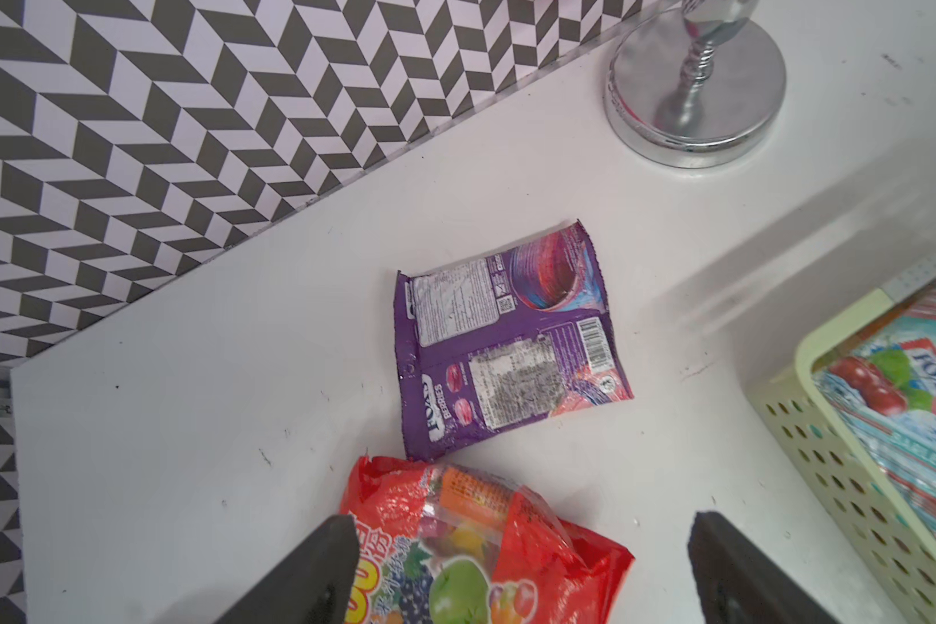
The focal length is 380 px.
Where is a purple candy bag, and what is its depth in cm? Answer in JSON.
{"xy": [503, 326], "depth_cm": 28.4}
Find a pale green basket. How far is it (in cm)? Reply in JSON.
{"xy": [916, 572], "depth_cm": 18.6}
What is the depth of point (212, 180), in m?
0.31
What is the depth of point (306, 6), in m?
0.25
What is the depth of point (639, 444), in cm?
26.9
